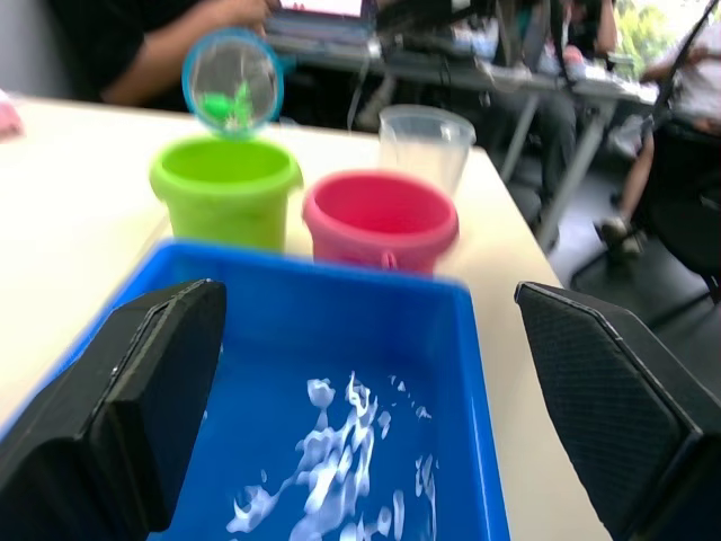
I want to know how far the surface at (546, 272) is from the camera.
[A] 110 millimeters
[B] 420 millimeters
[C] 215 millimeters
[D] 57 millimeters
B
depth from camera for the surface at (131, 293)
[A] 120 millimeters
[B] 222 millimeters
B
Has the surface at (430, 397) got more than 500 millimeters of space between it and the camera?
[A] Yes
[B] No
B
